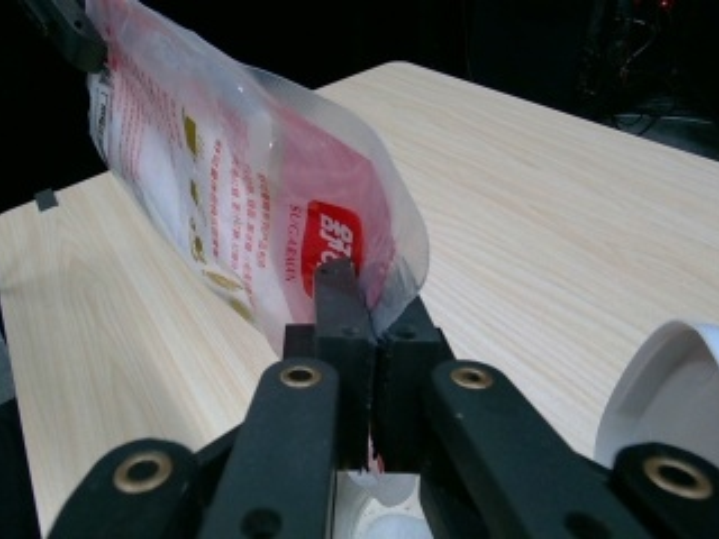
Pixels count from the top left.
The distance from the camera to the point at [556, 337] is 33.5 cm.
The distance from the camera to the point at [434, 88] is 64.6 cm.
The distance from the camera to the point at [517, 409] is 6.9 cm.
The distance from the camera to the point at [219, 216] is 15.5 cm.
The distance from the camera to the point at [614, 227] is 41.2 cm.
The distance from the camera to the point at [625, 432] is 15.3 cm.
